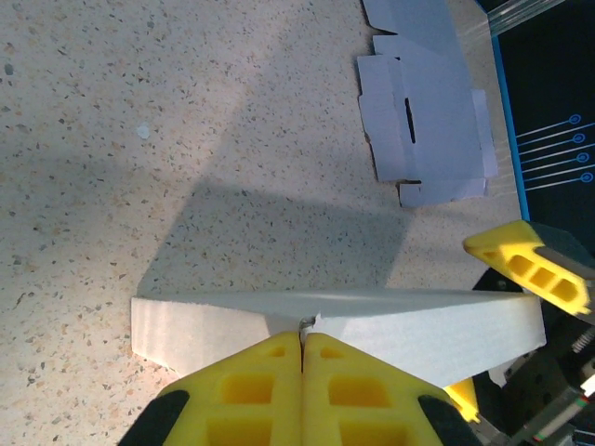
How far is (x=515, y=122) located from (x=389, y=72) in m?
0.510

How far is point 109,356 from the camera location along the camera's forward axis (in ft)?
0.576

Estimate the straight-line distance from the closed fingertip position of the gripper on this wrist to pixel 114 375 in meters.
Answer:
0.129

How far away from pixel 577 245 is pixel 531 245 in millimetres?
44

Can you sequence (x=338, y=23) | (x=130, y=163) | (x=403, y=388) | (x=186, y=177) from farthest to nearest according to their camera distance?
(x=338, y=23) → (x=186, y=177) → (x=130, y=163) → (x=403, y=388)

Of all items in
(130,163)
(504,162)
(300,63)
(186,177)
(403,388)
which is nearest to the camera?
(403,388)

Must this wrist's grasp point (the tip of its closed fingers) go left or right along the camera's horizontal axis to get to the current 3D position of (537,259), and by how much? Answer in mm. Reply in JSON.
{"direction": "right", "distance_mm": 123}

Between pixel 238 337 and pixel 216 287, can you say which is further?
pixel 216 287

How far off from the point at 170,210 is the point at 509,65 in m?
0.812

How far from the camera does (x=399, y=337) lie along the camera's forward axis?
0.400ft

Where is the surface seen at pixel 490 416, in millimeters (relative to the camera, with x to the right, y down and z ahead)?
(120, 121, 223)

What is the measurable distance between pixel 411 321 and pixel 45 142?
7.23 inches

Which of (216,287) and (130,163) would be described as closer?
(130,163)

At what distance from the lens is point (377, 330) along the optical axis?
0.114 m

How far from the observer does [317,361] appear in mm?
74

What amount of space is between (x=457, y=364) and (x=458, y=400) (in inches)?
3.96

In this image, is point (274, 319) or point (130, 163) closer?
point (274, 319)

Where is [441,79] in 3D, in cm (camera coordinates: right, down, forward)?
(18.2, -18.1, 45.4)

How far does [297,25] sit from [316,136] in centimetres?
10.0

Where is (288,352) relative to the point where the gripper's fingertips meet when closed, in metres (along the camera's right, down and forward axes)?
(-0.003, -0.006, -0.014)

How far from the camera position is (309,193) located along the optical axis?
287mm

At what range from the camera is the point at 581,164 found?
25.30 inches

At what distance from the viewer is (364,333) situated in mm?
109

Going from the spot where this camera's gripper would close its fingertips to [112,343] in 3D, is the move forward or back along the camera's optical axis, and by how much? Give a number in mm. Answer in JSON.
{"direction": "forward", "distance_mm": 84}

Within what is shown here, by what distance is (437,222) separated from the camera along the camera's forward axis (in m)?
0.421

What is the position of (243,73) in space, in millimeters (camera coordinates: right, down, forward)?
(-40, -109, 263)

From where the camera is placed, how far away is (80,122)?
0.185 metres
